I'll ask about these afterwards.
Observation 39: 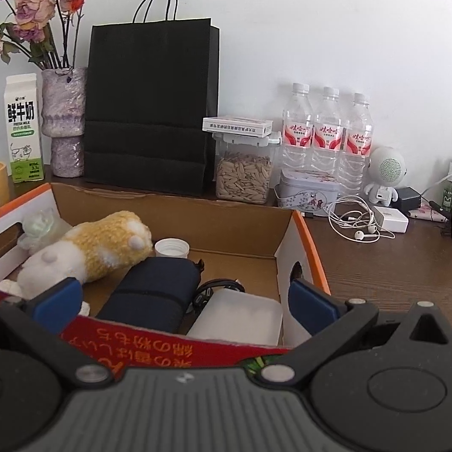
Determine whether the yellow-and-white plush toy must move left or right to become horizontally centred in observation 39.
right

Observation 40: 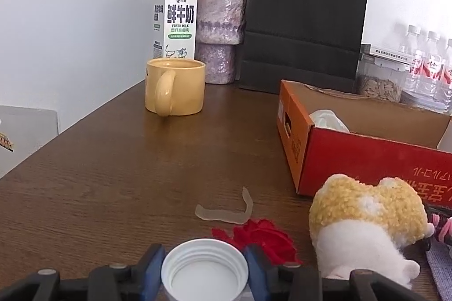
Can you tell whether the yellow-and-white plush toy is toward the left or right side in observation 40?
right

